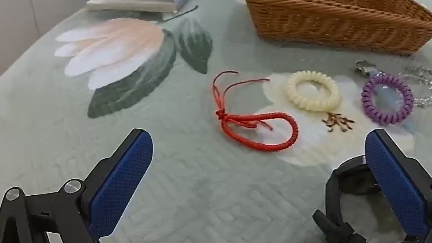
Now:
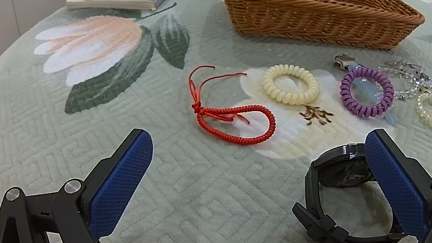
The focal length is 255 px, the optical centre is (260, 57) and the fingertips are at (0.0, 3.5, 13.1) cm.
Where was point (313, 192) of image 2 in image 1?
[333, 199]
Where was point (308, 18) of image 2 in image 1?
[331, 23]
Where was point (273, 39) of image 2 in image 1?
[296, 44]
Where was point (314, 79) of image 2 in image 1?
[336, 86]
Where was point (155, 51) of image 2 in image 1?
[178, 55]
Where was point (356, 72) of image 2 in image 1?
[378, 79]
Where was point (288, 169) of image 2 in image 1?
[309, 175]
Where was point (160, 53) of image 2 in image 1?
[183, 57]
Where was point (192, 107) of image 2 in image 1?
[215, 114]
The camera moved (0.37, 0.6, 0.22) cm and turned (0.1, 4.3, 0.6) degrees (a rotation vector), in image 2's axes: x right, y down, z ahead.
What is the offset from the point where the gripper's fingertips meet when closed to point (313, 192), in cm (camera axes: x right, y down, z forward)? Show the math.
Match in image 1: (333, 199)
Lens distortion: too large to triangulate
Depth ~ 11.9 cm
Right of the camera ~ 2.8 cm
Down from the camera ~ 7.1 cm
From the fingertips = (right, down, depth) - fingertips = (2.8, 7.1, 11.9) - (0.0, 3.5, 13.1) = (2.8, 3.6, -1.2) cm
Would closing now pinch that exact spot? no
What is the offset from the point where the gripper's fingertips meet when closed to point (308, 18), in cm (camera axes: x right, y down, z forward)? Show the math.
Match in image 1: (331, 23)
Lens distortion: small
Corrected for the turn = (331, 23) rotated by (-0.1, -4.3, -0.6) degrees = (310, 23)
Disparity in y = 23 - 18 = 5 px, too small to triangulate
Depth ~ 29.3 cm
Right of the camera = (x - centre x) * depth / focal length = (308 - 260) * 29.3 / 255 = 5.5 cm
Down from the camera = (y - centre y) * depth / focal length = (18 - 57) * 29.3 / 255 = -4.5 cm
From the fingertips = (right, down, depth) - fingertips = (5.5, -4.5, 29.3) - (0.0, 3.5, 13.1) = (5.5, -8.0, 16.2) cm
Would closing now pinch that exact spot? no
